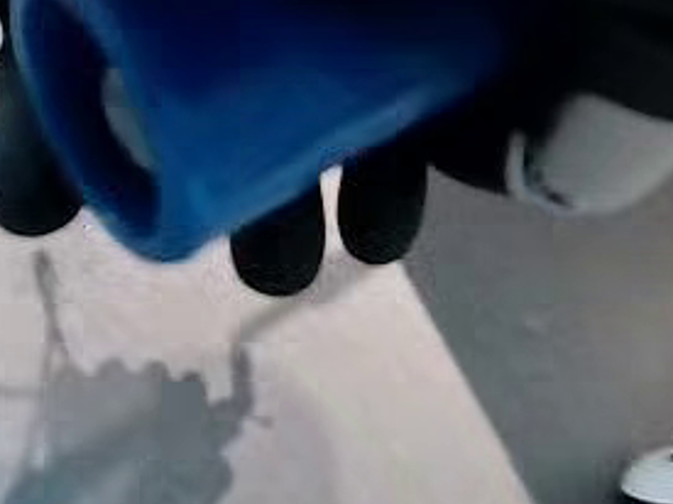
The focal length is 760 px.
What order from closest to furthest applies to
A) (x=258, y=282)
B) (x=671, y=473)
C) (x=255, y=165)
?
1. (x=255, y=165)
2. (x=258, y=282)
3. (x=671, y=473)

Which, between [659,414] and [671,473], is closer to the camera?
[671,473]

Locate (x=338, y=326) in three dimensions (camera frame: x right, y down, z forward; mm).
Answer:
(1, 44, 453)

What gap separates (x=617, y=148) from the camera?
96 mm

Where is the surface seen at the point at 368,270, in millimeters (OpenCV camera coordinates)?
(19, 12, 475)

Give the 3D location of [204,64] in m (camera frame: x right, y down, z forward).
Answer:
(-0.014, -0.020, 0.083)

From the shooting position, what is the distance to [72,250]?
39.4 cm

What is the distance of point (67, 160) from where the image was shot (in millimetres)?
113

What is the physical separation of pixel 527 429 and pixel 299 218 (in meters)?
0.40

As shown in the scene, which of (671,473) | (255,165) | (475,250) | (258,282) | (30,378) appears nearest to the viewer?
(255,165)

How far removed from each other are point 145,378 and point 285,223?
0.931ft

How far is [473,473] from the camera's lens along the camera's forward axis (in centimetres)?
46.5

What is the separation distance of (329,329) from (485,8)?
364 mm

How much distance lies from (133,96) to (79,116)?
32 mm

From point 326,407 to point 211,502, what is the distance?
86mm

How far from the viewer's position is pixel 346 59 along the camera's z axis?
0.09 m

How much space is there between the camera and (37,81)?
0.10 m

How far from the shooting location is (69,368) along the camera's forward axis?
375 millimetres

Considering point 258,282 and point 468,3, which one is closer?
point 468,3

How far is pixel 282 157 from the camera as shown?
0.276ft

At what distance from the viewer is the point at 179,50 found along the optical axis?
8.3cm

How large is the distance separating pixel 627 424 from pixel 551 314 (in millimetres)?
90

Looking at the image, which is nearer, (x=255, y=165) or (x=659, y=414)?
(x=255, y=165)
